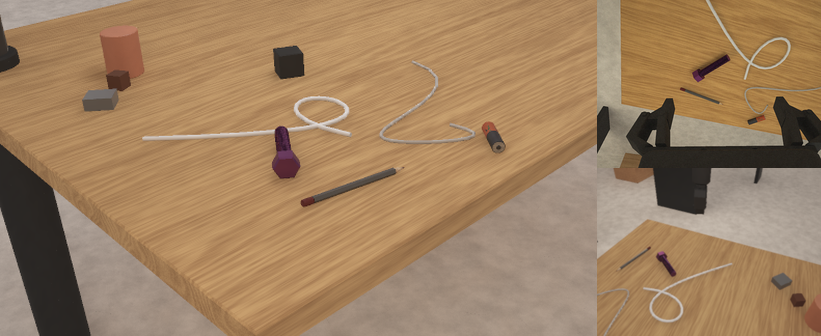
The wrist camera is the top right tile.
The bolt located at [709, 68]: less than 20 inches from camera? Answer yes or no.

Yes

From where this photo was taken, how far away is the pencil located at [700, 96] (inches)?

17.0

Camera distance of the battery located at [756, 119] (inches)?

19.1

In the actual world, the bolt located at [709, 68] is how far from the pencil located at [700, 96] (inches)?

3.8

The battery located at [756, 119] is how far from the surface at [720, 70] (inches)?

7.8

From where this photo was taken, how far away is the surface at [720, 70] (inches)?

15.3

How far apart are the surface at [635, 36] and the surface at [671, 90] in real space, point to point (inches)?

5.9

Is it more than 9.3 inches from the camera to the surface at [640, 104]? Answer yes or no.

Yes

